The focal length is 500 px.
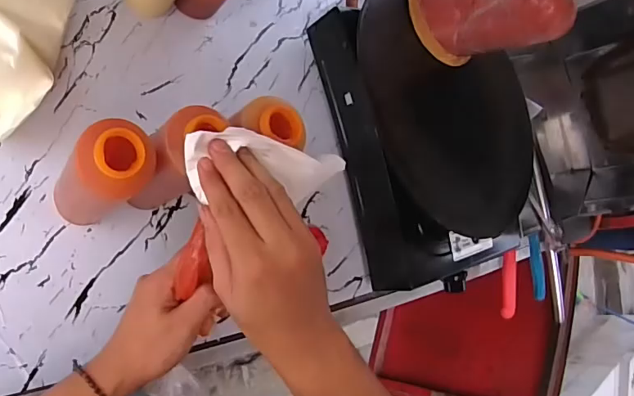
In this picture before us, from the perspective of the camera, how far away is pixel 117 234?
0.485 meters

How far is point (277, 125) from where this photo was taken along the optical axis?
39.7cm

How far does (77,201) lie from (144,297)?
0.128m

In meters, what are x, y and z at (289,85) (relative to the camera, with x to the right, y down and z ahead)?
(-0.031, -0.144, 0.640)

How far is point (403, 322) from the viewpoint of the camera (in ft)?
4.881

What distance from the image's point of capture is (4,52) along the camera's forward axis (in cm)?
39.2

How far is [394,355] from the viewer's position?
4.839 feet

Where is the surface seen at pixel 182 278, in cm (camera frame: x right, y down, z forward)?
(-10.9, 6.5, 39.4)

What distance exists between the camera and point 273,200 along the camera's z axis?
344 millimetres

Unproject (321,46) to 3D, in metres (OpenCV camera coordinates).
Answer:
(0.014, -0.196, 0.638)

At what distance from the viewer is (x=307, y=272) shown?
0.330m

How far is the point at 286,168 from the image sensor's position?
39.2 centimetres

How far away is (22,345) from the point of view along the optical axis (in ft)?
1.340
